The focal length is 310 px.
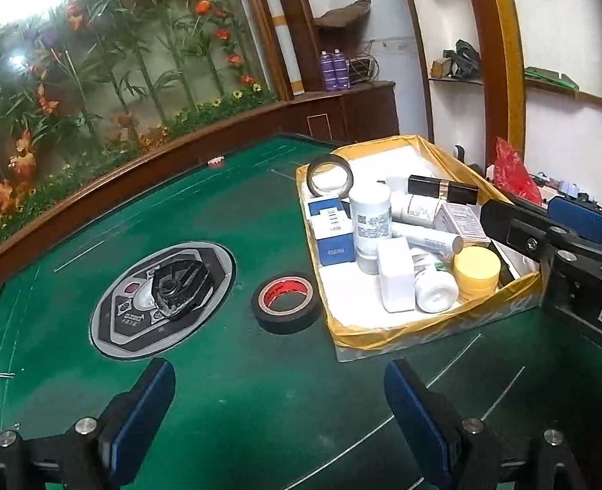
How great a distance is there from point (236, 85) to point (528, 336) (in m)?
1.544

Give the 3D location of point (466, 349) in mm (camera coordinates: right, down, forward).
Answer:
(121, 72, 194)

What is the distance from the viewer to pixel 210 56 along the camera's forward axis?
4.158 ft

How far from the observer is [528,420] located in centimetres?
13.7

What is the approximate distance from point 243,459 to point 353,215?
206 mm

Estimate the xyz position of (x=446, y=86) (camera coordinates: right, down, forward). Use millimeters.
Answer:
(664, -730, 1181)

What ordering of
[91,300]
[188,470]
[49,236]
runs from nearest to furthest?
[188,470], [91,300], [49,236]

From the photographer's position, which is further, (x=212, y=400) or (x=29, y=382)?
(x=29, y=382)

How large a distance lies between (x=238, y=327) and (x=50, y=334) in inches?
11.31

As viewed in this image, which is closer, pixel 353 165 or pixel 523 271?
pixel 523 271

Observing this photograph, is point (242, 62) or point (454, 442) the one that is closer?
point (454, 442)

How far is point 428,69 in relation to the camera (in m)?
1.104

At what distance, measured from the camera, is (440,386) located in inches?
7.00

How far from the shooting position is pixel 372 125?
1.592 m

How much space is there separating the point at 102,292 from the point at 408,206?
0.401 m

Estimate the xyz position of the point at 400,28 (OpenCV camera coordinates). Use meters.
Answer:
(0.543, -1.157, 1.302)

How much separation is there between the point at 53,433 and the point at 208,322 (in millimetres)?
202

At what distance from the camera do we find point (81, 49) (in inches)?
34.91

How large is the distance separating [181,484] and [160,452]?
1.29 inches

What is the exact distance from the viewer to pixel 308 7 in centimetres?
129.7

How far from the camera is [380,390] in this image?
0.188 m

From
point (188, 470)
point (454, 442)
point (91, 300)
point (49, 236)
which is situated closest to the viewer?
point (454, 442)

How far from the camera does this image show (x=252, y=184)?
54.8 cm
